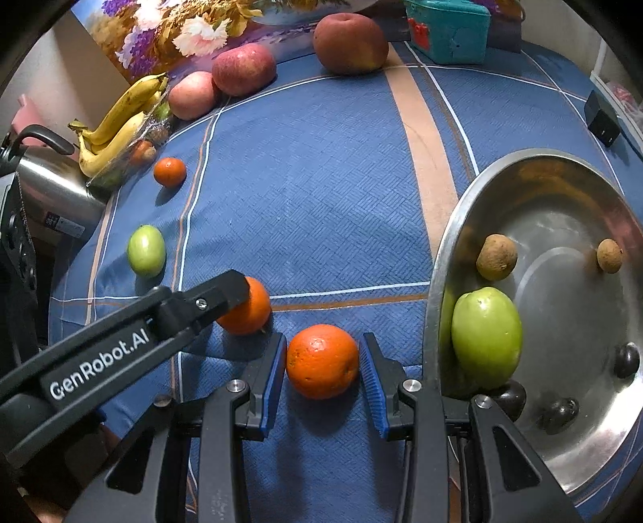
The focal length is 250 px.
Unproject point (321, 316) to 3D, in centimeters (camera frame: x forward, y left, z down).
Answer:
(14.6, -0.1, 2.4)

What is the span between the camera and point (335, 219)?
6.11 inches

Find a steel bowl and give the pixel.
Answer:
[554, 193]

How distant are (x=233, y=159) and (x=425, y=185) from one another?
0.551 ft

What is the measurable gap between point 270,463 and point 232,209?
194 millimetres

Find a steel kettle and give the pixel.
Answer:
(52, 189)

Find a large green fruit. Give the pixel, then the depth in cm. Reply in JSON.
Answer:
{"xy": [486, 336], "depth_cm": 8.8}

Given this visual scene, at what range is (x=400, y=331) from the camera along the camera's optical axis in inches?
5.13

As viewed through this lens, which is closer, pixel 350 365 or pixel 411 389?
pixel 411 389

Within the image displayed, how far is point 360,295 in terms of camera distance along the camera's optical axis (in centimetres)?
14.2

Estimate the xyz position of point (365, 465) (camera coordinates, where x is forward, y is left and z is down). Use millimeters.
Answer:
(117, -28, 115)

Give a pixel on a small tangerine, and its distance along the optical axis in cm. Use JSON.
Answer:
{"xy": [169, 172], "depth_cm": 20.0}

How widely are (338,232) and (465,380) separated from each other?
116mm

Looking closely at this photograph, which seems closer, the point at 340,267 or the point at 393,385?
the point at 393,385

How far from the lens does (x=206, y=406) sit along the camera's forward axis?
0.07 metres

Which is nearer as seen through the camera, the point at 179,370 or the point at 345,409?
the point at 345,409

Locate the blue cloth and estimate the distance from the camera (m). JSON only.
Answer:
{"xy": [322, 193], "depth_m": 0.163}

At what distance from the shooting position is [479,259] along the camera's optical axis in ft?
0.38

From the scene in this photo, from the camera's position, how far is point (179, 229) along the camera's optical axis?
0.20m

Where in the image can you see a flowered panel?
(181, 32)

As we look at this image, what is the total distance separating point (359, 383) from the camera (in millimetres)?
131

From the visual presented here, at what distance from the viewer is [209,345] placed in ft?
0.54

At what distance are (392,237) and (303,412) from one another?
4.72 inches
